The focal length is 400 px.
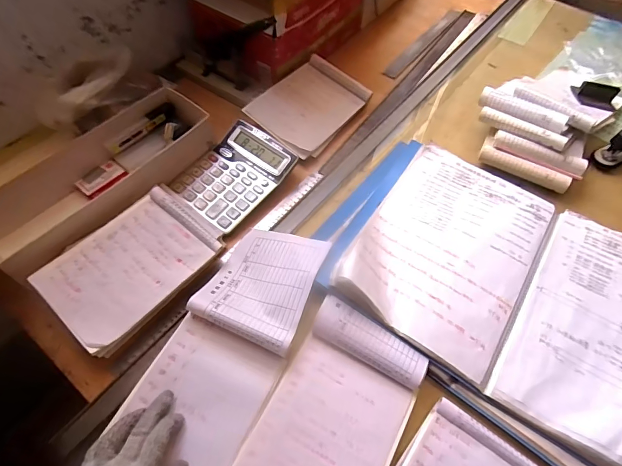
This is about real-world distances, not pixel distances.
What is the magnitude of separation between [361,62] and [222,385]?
672 millimetres

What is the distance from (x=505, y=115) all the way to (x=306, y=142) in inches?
12.54

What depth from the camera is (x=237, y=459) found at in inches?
16.25

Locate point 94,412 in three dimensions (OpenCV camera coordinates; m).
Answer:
(-0.245, 0.204, 0.445)

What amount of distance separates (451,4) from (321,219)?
0.676 meters

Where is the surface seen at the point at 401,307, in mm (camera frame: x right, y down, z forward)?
(110, 91, 480)

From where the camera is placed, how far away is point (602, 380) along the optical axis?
17.77 inches

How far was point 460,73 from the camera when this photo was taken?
2.538 feet

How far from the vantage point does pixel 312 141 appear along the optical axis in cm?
66.5

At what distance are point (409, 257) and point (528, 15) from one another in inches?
27.66

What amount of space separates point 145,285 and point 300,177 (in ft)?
0.941

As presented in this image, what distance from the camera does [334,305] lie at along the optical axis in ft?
1.582

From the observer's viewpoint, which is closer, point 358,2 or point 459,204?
point 459,204

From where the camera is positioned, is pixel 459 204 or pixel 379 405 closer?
pixel 379 405

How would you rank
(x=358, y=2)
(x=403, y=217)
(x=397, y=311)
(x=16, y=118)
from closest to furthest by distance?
1. (x=397, y=311)
2. (x=403, y=217)
3. (x=16, y=118)
4. (x=358, y=2)

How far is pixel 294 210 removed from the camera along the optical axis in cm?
60.6

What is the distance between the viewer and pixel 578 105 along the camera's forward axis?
2.247ft

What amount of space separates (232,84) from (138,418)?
0.600 metres

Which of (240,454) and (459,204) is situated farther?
(459,204)

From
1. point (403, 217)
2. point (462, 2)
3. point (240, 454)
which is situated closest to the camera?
point (240, 454)

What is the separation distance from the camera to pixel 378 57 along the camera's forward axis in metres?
0.830

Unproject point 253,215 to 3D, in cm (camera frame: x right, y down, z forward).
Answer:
(-8.7, -2.6, 59.3)

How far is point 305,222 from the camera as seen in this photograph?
59.2 centimetres
